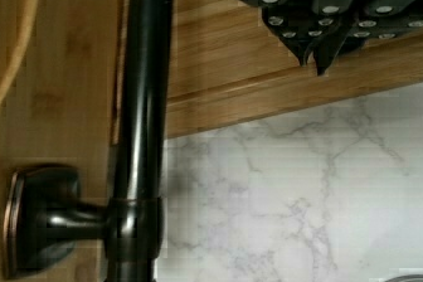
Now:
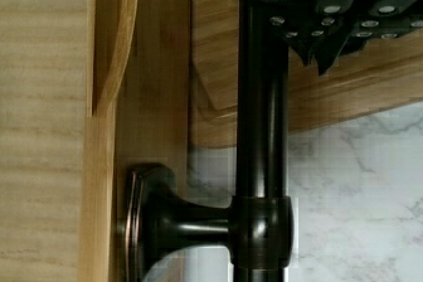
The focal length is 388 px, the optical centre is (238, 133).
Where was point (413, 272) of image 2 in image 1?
[289, 265]
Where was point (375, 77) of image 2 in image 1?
[261, 84]
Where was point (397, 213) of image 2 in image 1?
[278, 210]
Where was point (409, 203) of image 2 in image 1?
[289, 201]
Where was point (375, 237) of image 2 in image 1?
[258, 231]
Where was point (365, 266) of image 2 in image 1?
[248, 257]
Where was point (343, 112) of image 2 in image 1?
[232, 116]
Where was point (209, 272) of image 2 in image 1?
hidden
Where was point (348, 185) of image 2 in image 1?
[237, 183]
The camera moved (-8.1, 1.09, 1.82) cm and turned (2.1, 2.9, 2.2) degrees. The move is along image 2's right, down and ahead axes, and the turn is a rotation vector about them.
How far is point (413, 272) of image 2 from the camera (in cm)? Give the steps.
Match in image 1: (289, 265)
Lens distortion: small
With the camera's turn undone = (289, 265) rotated by (-2.1, -2.9, -2.2) degrees = (275, 279)
Parallax in x = 275 - 413 = -138 px
Pixels from centre = 275 - 238 = 37 px
Depth = (focal length × move right - pixels from centre × move ahead) / parallax = (388 × (-8.1) - 37 × 1.82) / (-138) = (-3142.8 - 67.34) / (-138) = -3210.14 / (-138) = 23.3 cm
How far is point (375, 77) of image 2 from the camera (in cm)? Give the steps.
Match in image 1: (261, 84)
Lens distortion: small
With the camera's turn undone = (261, 84) rotated by (-2.1, -2.9, -2.2) degrees = (240, 98)
Parallax in x = 240 - 375 = -135 px
Pixels from centre = 240 - 238 = 2 px
Depth = (focal length × move right - pixels from centre × move ahead) / parallax = (388 × (-8.1) - 2 × 1.82) / (-135) = (-3142.8 - 3.64) / (-135) = -3146.44 / (-135) = 23.3 cm
